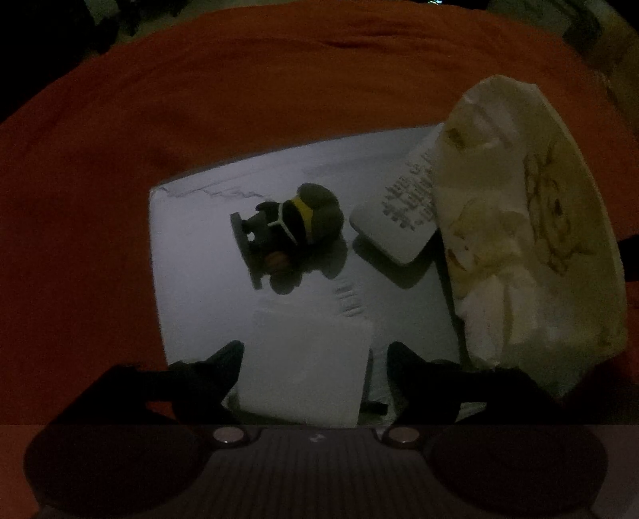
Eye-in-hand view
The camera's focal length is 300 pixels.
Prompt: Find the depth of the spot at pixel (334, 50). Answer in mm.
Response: 320

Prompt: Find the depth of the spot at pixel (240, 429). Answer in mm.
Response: 61

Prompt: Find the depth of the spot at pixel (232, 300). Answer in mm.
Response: 179

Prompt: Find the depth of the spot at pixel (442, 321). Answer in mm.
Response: 180

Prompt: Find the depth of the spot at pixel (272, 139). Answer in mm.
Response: 261

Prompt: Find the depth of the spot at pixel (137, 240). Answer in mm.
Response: 220

